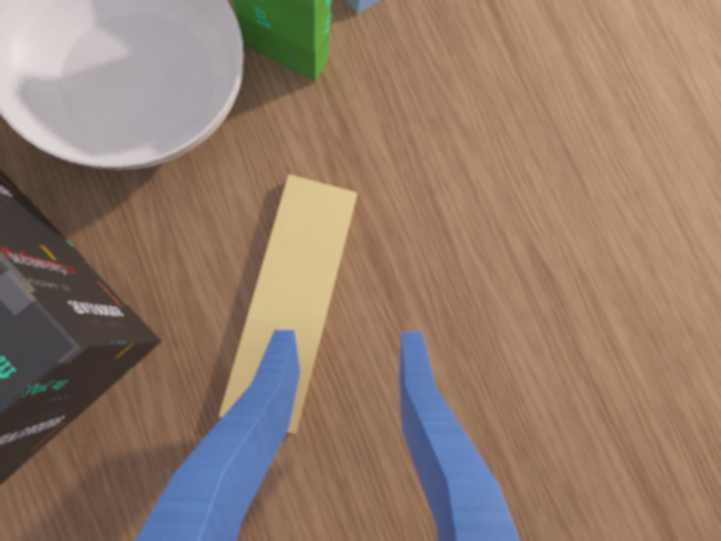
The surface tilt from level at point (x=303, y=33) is 90°.
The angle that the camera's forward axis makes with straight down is 11°.
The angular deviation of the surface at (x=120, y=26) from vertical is 90°.
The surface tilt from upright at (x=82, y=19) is 55°.
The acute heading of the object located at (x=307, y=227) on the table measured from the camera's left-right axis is 76°.
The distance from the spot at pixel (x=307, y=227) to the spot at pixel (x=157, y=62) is 10.7 centimeters.
